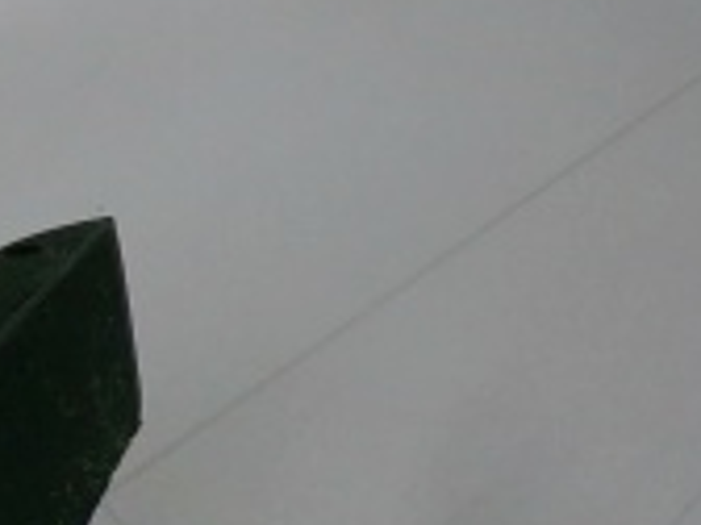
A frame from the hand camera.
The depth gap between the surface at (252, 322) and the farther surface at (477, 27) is 11.0 cm.
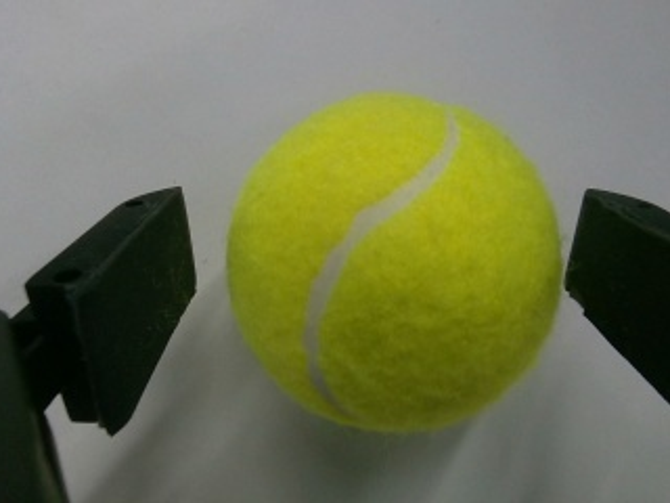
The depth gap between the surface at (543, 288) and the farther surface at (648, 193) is 8.4 cm.
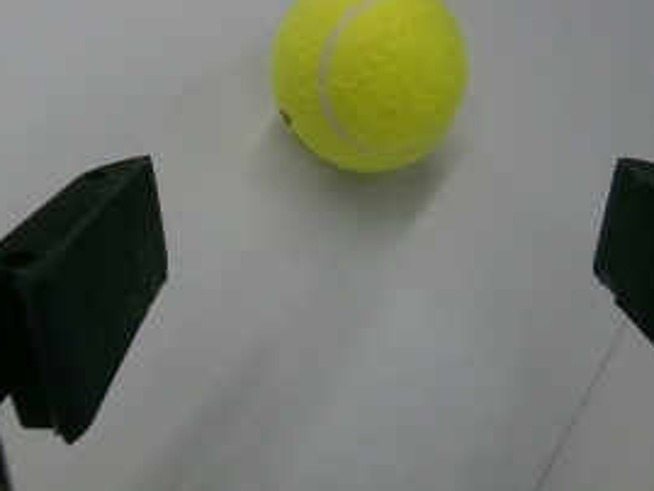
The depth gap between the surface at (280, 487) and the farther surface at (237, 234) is 3.4 cm.
